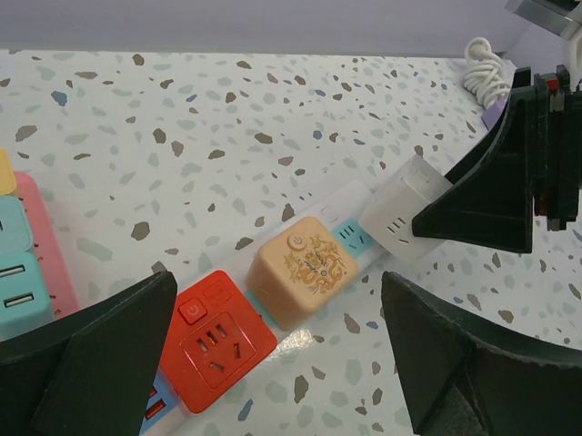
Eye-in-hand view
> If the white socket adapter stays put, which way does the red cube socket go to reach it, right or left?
right
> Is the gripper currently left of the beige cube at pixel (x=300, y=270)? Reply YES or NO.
YES
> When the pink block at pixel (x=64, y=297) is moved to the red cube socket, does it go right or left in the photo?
right
